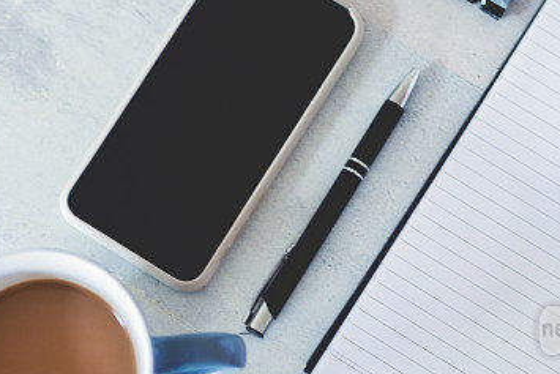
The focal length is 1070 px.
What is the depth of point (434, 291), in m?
0.455
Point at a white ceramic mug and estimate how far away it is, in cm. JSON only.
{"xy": [115, 295], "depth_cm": 39.5}
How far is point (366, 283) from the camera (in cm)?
45.7
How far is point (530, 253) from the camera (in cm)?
45.9
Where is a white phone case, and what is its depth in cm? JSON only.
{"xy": [265, 175], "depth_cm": 45.7}
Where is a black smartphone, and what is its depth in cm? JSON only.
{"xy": [213, 119], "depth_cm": 45.7}
